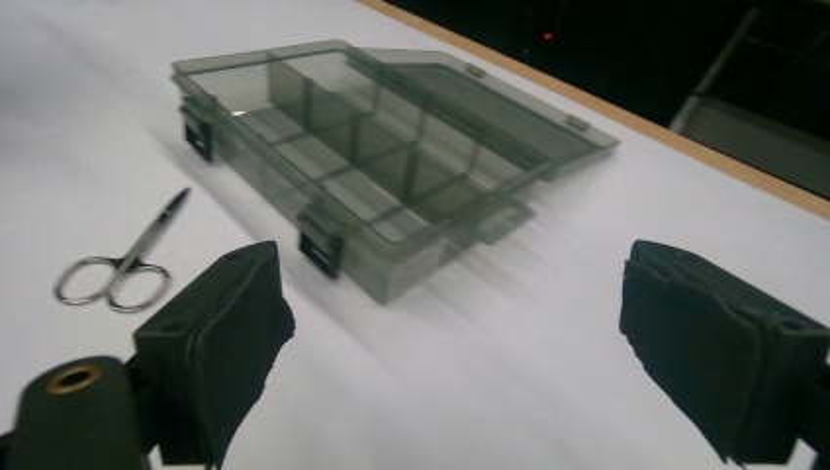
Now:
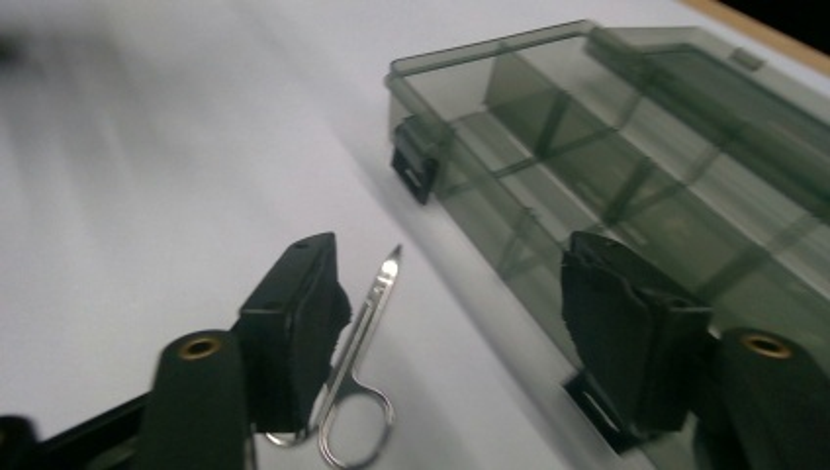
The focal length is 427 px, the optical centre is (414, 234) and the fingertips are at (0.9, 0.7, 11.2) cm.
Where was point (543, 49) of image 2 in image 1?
[307, 60]
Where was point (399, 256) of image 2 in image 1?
[188, 194]
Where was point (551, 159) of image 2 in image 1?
[319, 133]
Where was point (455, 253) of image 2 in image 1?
[235, 191]
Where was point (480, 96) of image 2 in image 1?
[262, 94]
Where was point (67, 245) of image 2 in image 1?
out of view
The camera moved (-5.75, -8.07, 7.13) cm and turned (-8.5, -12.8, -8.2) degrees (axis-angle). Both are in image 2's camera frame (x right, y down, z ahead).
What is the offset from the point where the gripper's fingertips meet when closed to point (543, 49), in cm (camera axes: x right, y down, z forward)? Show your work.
In image 1: (307, 60)
Lens distortion: small
Corrected for the turn = (307, 60) rotated by (8.5, 12.8, 8.2) degrees = (432, -21)
Shift in x = 432 - 543 = -111 px
Pixels from centre = 432 - 414 = 18 px
Depth = (focal length * move right - pixels from centre * move ahead) / shift = (427 * (-5.75) - 18 * 7.13) / (-111) = (-2455.25 - 128.34) / (-111) = -2583.59 / (-111) = 23.3 cm
Right of the camera = (x - centre x) * depth / focal length = (543 - 414) * 23.3 / 427 = 7.0 cm
Down from the camera = (y - centre y) * depth / focal length = (49 - 234) * 23.3 / 427 = -10.1 cm
Offset = (right, down, depth) - fingertips = (7.0, -10.1, 23.3) - (0.9, 0.7, 11.2) = (6.1, -10.8, 12.1) cm
Is that point where the fingertips would close? no
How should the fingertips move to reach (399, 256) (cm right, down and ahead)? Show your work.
In image 1: (188, 194)
Lens distortion: small
Corrected for the turn = (188, 194) rotated by (8.5, 12.8, 8.2) degrees = (306, 111)
Shift in y = 111 - 256 = -145 px
Pixels from centre = 111 - 234 = -123 px
Depth = (focal length * move down - pixels from centre * move ahead) / shift = (427 * (-8.07) - (-123) * 7.13) / (-145) = (-3445.89 - (-876.99)) / (-145) = -2568.9 / (-145) = 17.7 cm
Right of the camera = (x - centre x) * depth / focal length = (399 - 414) * 17.7 / 427 = -0.6 cm
Down from the camera = (y - centre y) * depth / focal length = (256 - 234) * 17.7 / 427 = 0.9 cm
Offset = (right, down, depth) - fingertips = (-0.6, 0.9, 17.7) - (0.9, 0.7, 11.2) = (-1.5, 0.2, 6.5) cm
Is that point where the fingertips would close? no
